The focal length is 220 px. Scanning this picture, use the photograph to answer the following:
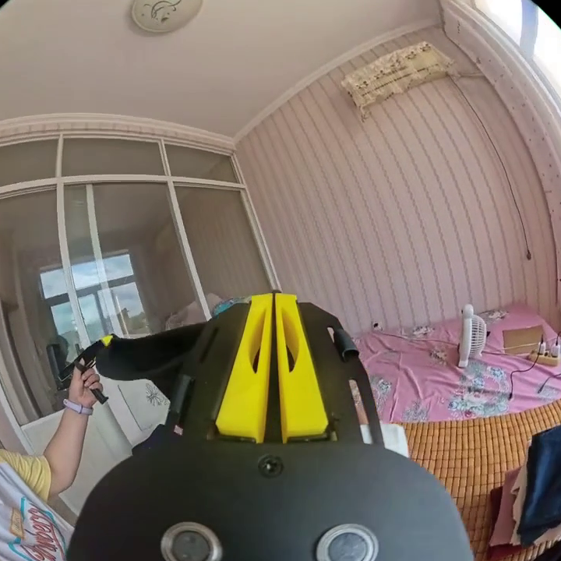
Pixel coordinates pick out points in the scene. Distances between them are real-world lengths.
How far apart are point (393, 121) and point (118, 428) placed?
2.85m

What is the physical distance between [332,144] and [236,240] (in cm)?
123.2

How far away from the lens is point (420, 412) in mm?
671

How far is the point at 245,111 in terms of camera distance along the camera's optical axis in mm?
1818

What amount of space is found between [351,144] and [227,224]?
131.1 cm

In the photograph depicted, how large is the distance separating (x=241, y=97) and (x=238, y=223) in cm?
123.4

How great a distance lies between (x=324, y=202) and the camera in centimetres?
179.2

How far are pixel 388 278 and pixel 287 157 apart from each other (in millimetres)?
1409

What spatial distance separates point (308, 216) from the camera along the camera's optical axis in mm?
1910

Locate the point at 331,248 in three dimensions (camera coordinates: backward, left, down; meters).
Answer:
(-1.844, -0.437, -0.278)

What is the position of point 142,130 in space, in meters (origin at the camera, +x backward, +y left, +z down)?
(-1.398, 1.152, -1.303)

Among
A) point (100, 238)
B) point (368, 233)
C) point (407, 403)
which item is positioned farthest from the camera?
point (368, 233)

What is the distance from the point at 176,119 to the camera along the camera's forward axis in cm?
156.6

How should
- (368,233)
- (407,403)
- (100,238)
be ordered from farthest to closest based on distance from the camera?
(368,233), (100,238), (407,403)

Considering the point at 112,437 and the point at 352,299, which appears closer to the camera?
the point at 112,437

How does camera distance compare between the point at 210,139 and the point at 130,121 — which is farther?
the point at 210,139

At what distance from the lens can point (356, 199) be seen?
5.350 ft

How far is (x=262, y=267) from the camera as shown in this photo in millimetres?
2234

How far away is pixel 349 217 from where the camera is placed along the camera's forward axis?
1697 mm

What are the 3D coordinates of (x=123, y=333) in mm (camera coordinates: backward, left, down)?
(-1210, 1049, 339)

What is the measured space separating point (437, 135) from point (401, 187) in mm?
494

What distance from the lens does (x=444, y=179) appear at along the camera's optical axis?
1.20m
